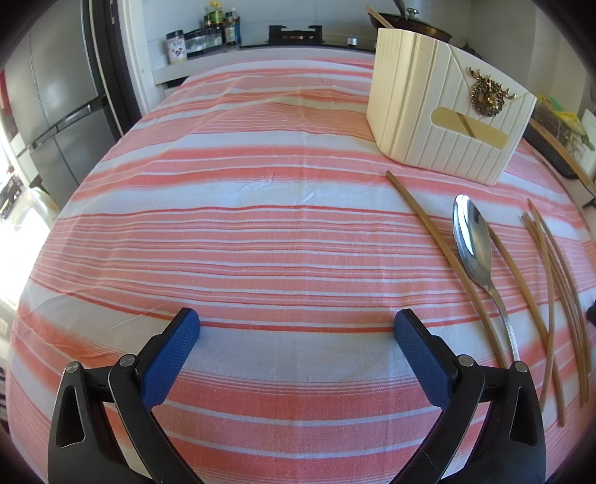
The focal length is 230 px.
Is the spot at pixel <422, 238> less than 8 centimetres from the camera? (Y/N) N
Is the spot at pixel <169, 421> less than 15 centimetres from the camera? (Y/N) Y
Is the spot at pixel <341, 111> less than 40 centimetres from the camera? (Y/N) Y
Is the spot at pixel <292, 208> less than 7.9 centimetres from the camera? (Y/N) N
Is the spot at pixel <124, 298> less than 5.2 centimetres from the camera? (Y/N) N
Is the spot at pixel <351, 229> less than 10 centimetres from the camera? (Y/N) N
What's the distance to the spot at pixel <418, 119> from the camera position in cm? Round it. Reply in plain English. From where the picture was taken, the spot at pixel <418, 119> is about 15 centimetres away.
